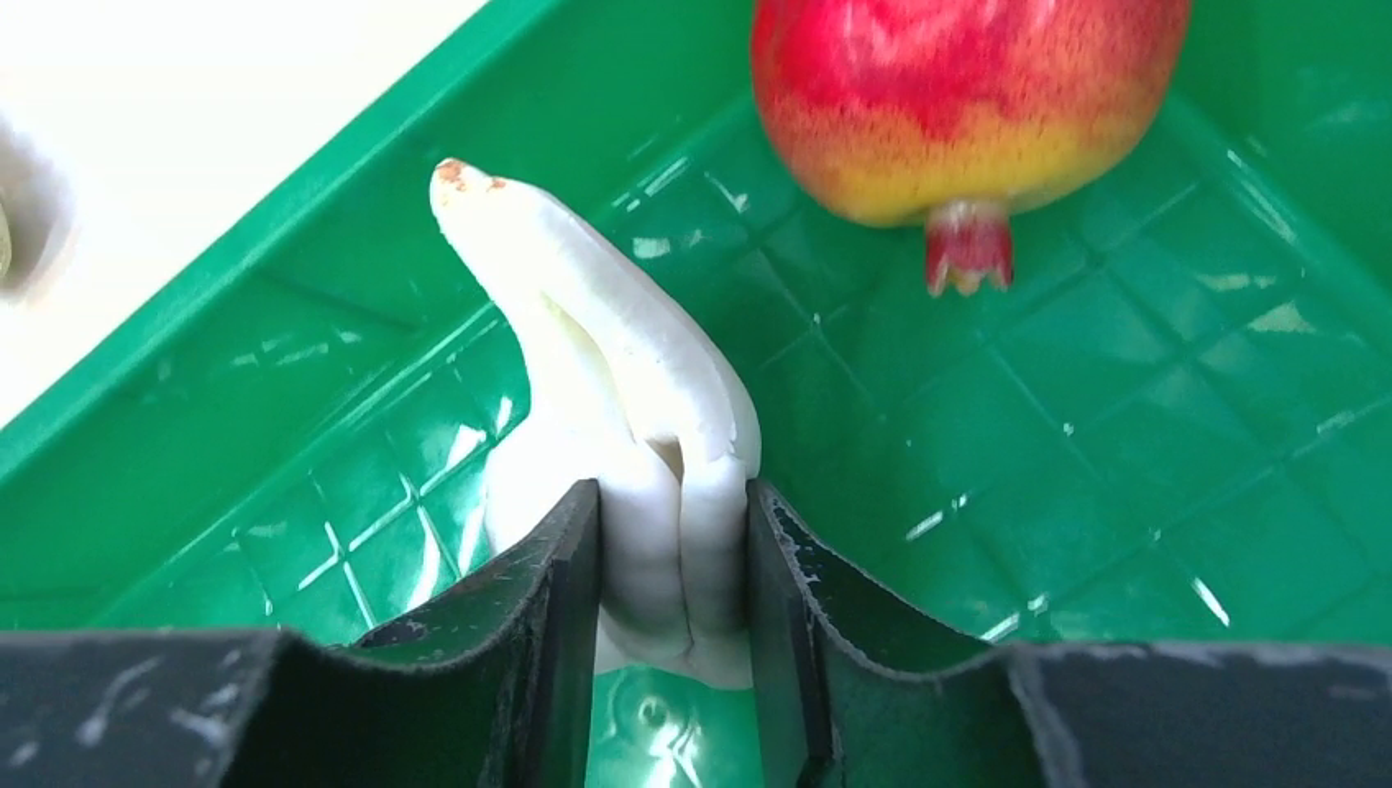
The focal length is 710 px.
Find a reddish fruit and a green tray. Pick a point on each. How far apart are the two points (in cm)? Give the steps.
Reddish fruit: pixel (954, 107), depth ≈ 10.5 cm
Green tray: pixel (1085, 447), depth ≈ 14.6 cm
Offset across the image ≈ 6.8 cm
Depth offset = 14.6 - 10.5 = 4.1 cm
Straight-line distance = sqrt(offset across the image^2 + depth offset^2) = sqrt(6.8^2 + 4.1^2) = 7.9 cm
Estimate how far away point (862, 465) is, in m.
0.158
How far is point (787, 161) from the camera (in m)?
0.134
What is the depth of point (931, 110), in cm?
10.6
